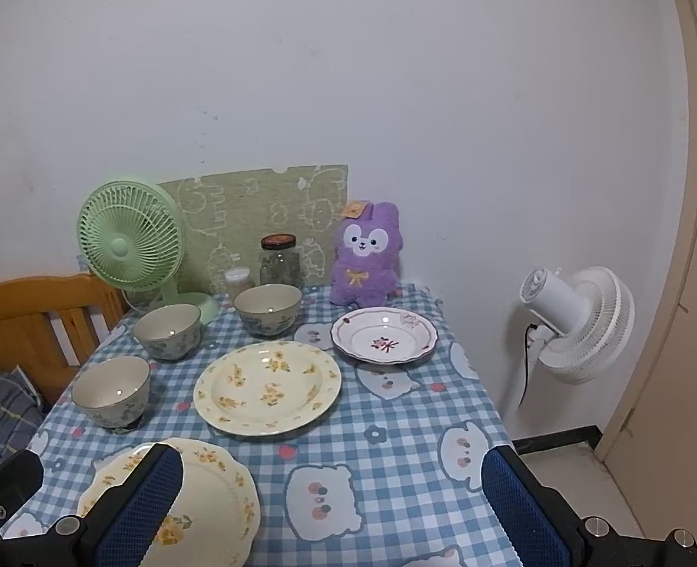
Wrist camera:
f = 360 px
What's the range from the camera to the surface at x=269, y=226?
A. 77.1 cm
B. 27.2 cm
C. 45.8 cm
A

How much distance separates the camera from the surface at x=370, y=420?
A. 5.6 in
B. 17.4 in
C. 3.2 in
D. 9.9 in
B

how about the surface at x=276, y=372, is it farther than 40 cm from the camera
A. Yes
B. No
A

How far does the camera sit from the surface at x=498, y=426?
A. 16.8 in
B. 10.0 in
A

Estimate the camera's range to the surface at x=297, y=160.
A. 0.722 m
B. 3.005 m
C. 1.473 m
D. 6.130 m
A

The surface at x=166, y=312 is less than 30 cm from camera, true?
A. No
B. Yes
A

